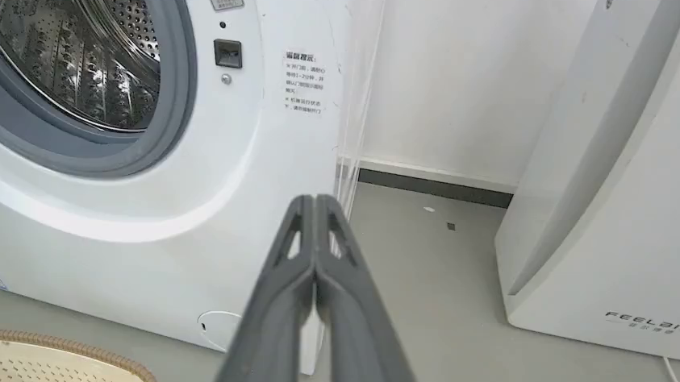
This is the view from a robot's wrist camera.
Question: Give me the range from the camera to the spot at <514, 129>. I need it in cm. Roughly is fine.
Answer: The spot at <514, 129> sits about 83 cm away.

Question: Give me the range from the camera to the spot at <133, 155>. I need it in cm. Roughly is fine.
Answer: 40 cm from the camera.

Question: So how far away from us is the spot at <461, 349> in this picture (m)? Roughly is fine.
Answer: It's 0.67 m away.

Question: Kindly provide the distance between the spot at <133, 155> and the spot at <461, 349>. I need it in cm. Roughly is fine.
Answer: My estimate is 58 cm.

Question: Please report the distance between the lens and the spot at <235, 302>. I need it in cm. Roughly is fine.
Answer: I'd estimate 50 cm.

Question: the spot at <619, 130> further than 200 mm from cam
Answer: yes

